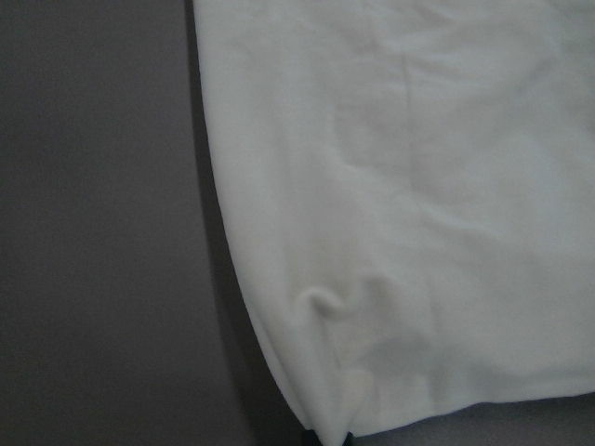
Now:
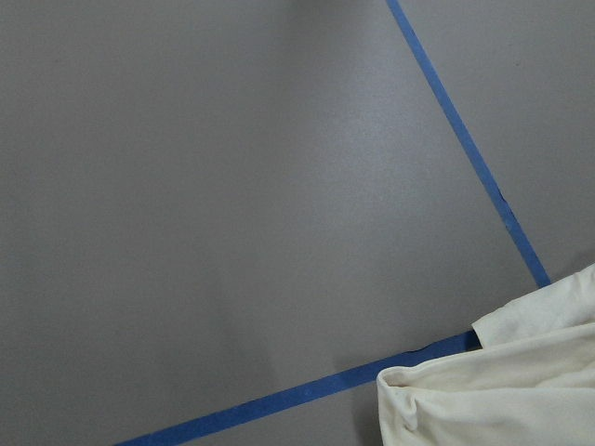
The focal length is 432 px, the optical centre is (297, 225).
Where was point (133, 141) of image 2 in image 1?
out of view
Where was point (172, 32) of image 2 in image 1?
out of view
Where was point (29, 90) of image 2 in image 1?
out of view
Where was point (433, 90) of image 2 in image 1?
out of view
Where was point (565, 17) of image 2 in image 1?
out of view
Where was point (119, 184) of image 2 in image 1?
out of view
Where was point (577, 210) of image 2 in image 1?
out of view
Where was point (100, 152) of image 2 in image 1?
out of view
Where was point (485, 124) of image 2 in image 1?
out of view
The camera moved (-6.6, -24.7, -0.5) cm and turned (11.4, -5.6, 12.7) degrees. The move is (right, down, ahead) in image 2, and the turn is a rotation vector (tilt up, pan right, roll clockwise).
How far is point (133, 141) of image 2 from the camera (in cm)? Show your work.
Same point in image 1: out of view, so can't triangulate
Depth ≈ 30.8 cm
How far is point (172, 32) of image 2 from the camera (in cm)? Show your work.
Same point in image 1: out of view, so can't triangulate
Depth ≈ 34.7 cm
